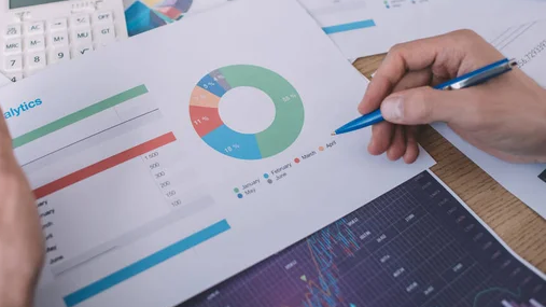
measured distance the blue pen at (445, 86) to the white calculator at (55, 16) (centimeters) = 31.0
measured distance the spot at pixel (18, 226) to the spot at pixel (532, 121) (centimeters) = 36.1
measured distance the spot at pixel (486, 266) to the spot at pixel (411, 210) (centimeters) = 6.1
